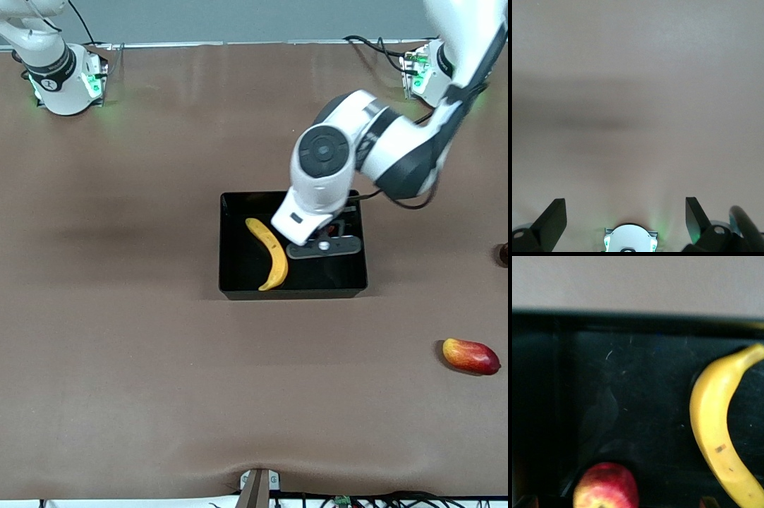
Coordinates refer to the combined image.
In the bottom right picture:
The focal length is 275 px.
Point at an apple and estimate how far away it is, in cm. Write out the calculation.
Position in the image: (606, 497)
Edges: (573, 498), (639, 498)
Apparent span = 639 - 573 = 66 px
Actual span: about 7.1 cm
Depth = focal length * actual span / apparent span = 275 * 7.1 / 66 = 29.6 cm
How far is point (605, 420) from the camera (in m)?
0.328
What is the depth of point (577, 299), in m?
0.297
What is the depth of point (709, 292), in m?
0.281
